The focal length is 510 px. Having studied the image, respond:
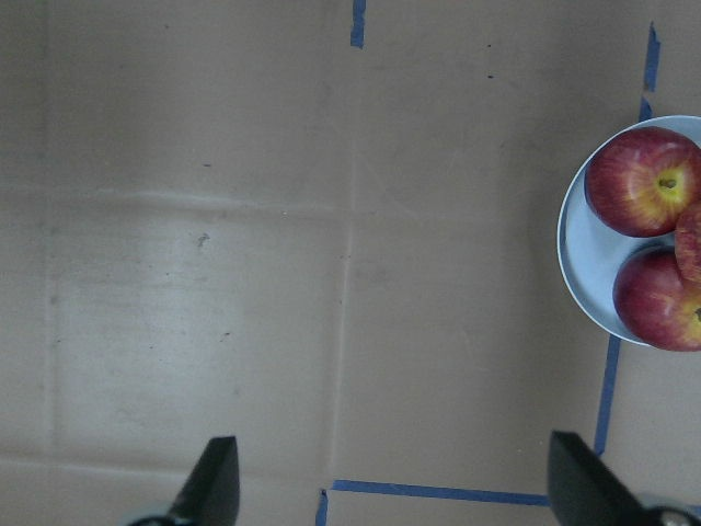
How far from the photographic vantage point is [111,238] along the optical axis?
421mm

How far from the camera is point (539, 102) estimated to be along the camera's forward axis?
401mm

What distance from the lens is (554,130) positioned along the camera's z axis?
404mm

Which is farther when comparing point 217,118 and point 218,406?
point 218,406

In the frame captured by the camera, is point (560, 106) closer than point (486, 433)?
Yes

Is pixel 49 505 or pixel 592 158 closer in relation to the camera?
pixel 592 158

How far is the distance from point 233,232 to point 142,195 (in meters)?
0.080

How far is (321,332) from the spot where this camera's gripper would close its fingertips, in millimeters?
271

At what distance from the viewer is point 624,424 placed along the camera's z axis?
1.427ft

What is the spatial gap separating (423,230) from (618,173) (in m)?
0.146

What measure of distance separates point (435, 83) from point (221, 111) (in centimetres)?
17.1

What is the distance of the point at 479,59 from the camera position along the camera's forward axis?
39.8 cm

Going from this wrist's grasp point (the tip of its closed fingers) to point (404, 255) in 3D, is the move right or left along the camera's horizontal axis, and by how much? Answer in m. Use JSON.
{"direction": "right", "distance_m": 0.031}

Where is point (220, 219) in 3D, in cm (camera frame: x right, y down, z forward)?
(-10.8, -3.7, 41.8)

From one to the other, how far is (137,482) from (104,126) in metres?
0.307

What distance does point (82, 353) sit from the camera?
43.3 cm

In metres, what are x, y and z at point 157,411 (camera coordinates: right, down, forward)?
(-0.169, 0.127, 0.439)

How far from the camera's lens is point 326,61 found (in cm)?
40.0

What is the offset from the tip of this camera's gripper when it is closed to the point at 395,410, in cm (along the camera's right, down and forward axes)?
(2.5, 6.7, 27.6)

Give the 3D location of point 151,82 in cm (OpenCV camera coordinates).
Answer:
(-16.0, -14.5, 40.5)

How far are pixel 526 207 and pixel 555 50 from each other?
12.3 centimetres

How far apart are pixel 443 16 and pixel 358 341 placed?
0.877ft

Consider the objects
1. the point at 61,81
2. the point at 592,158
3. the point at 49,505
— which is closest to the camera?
the point at 592,158

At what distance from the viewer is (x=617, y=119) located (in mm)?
402

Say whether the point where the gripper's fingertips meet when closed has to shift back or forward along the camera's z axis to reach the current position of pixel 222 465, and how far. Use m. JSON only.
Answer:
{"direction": "back", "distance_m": 0.030}

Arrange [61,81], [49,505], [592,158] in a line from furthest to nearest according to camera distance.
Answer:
1. [49,505]
2. [61,81]
3. [592,158]

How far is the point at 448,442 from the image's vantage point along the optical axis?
44.0cm
